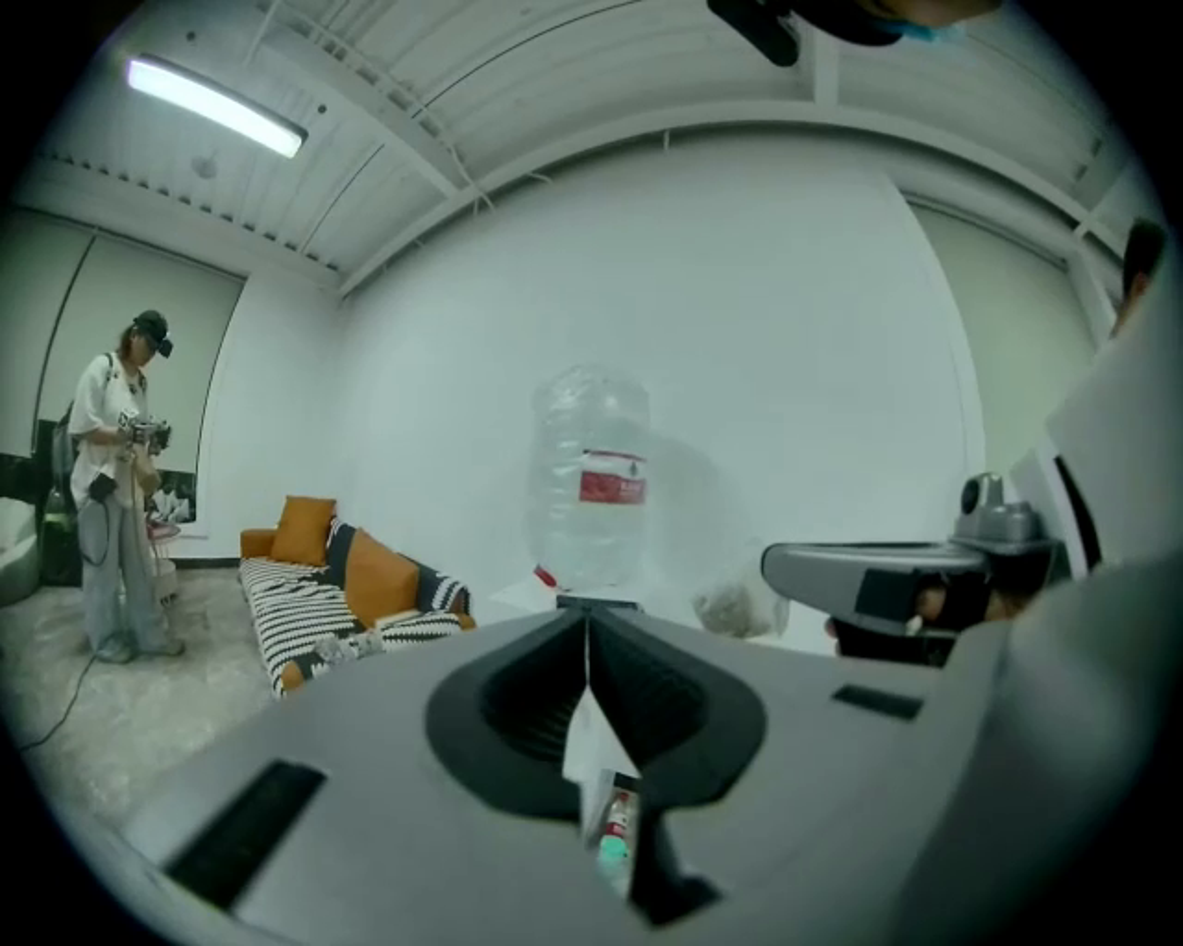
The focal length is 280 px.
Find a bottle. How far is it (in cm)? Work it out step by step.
Pixel: (585, 520)
Opposite edges: (583, 589), (593, 365)
Span in pixels = sqrt((593 - 583)**2 + (589 - 365)**2) = 224 px
Actual span ~ 45.0 cm
Distance = focal length * actual span / span in pixels = 280 * 45.0 / 224 = 56.2 cm
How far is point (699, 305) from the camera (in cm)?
74.8
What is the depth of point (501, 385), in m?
1.03
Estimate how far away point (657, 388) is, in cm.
77.6
